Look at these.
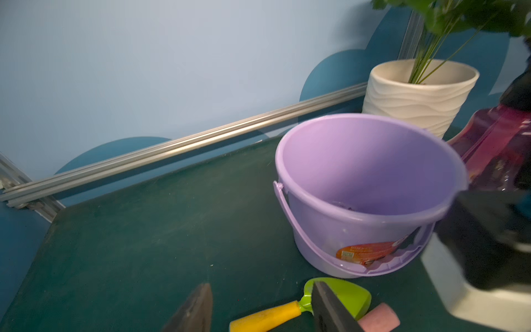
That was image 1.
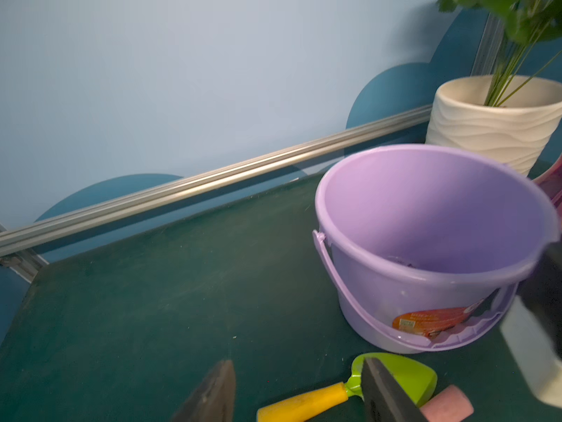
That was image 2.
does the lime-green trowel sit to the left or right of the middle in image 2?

right

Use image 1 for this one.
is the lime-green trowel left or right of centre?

right

